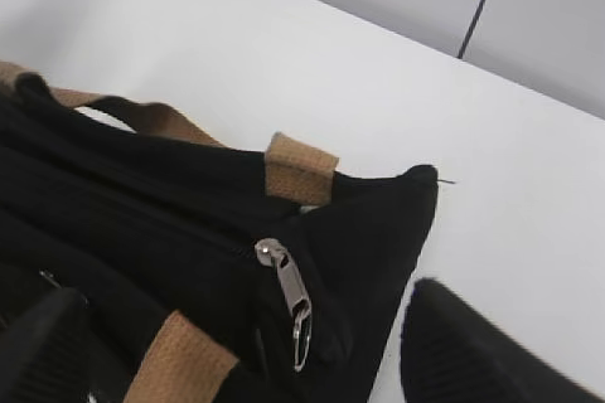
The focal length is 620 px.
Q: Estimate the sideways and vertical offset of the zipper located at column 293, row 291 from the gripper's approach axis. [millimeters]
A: 16 millimeters right and 35 millimeters down
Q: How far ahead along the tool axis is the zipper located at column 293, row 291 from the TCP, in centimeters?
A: 7.1 centimeters
